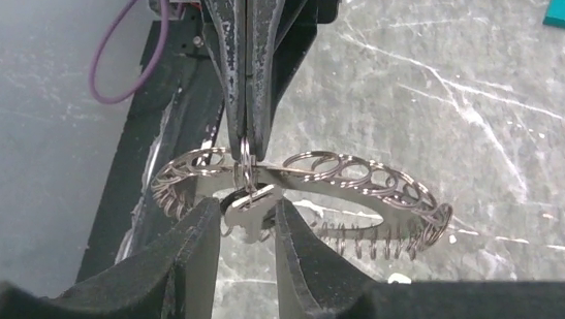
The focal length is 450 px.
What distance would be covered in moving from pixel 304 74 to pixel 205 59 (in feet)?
0.412

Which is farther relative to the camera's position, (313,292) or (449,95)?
(449,95)

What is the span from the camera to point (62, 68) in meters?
0.587

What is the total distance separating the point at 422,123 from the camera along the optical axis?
0.455m

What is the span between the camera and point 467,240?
1.354 ft

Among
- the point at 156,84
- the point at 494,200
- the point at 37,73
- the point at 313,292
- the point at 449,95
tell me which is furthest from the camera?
the point at 37,73

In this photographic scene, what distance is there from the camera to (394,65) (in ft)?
1.579

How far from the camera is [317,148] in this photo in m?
0.473

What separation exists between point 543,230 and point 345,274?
38.4 centimetres

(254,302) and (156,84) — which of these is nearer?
(254,302)

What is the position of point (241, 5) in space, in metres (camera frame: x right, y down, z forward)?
(-0.014, -0.051, 0.147)

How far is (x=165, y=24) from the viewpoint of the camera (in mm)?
485

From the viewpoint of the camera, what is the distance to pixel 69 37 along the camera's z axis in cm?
60.2

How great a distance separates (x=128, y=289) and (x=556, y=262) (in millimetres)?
414

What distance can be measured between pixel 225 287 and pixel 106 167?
8.05 inches

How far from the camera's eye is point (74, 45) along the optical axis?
0.595m

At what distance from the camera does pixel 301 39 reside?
7.69 inches

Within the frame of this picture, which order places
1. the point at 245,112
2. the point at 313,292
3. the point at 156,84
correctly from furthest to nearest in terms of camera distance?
the point at 156,84 > the point at 245,112 > the point at 313,292

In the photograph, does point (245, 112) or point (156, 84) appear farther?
point (156, 84)

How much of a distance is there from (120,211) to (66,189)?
83 mm

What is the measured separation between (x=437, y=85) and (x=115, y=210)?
374 millimetres

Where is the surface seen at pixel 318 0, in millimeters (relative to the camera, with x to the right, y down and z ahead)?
(16, -70, 196)

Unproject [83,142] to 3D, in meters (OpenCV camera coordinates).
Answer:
(-0.246, -0.020, 0.540)
